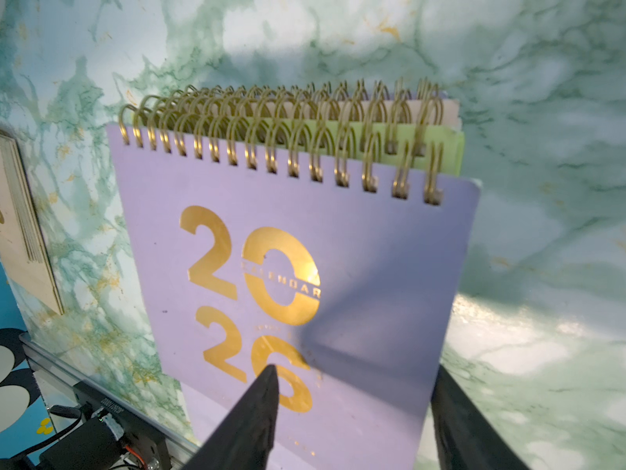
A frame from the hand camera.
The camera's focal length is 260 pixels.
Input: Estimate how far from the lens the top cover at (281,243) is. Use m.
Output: about 0.092 m
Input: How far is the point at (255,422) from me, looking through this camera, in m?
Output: about 0.080 m
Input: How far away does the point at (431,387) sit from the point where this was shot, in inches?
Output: about 3.1 in
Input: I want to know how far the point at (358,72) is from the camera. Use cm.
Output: about 11.5 cm
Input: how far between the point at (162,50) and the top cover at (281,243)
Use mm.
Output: about 161 mm
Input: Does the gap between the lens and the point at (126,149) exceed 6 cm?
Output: yes
